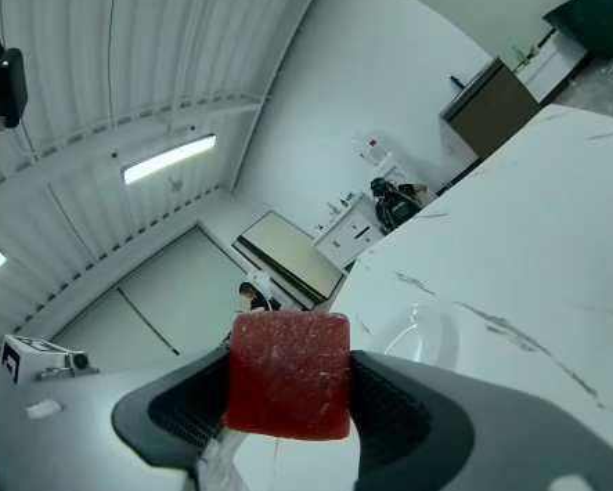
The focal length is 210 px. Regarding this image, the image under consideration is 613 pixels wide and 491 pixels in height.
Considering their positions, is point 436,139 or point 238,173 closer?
point 436,139

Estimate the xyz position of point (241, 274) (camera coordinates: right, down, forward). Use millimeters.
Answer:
(-1207, 540, 3730)

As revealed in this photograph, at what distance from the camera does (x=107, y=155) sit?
148.8 cm

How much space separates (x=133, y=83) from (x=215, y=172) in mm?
2351

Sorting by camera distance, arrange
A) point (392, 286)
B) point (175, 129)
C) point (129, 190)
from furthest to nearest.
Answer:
1. point (129, 190)
2. point (175, 129)
3. point (392, 286)

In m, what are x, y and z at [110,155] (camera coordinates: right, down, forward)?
(-1.980, -0.940, 1.518)

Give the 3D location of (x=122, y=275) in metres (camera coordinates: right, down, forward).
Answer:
(-2.896, 0.471, 2.584)

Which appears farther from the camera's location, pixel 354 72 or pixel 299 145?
pixel 299 145

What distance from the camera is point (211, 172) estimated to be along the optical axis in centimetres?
345.9

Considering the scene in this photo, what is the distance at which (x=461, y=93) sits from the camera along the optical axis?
144.5cm

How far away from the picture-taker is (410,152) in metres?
2.341

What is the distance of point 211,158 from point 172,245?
5.584 feet

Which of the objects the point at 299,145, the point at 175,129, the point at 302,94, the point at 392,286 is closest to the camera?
the point at 392,286

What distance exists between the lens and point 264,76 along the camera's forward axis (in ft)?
7.895

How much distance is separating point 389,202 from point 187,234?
137.60 inches

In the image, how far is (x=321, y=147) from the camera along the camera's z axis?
9.342 ft

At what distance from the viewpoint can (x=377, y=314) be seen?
0.381 meters

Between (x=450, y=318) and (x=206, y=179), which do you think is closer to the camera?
(x=450, y=318)

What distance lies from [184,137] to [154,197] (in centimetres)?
100.9

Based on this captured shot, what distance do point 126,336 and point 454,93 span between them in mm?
5301

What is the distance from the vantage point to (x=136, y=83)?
123.8 cm

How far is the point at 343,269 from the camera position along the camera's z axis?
3326 mm

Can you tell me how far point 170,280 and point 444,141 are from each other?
4408mm
